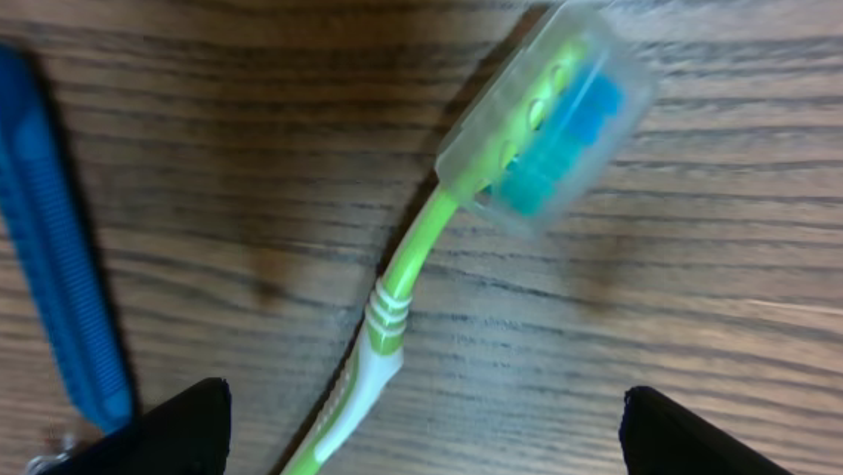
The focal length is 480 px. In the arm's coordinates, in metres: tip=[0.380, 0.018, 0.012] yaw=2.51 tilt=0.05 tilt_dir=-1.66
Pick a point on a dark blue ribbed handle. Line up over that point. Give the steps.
Dark blue ribbed handle: at (5, 114)
Spot straight below the gripper: (427, 342)
Error right in the picture ≈ -0.074 m
Error up in the picture ≈ 0.054 m
Picture right, in the arm's axes = (cos(yaw), sin(yaw)) = (cos(2.51), sin(2.51)) = (-0.807, 0.590)
Picture up, in the arm's axes = (-sin(yaw), cos(yaw)) = (-0.590, -0.807)
Move = error right × picture right + error up × picture up = -0.074 × (-0.807, 0.590) + 0.054 × (-0.590, -0.807) = (0.028, -0.087) m
Goal = tip + move = (0.380, 0.018) + (0.028, -0.087) = (0.408, -0.069) m
Distance to move = √(0.028² + (-0.087)²) = 0.091 m
Lined up before the move (within 0.02 m)? 0.091 ≥ 0.02, so no
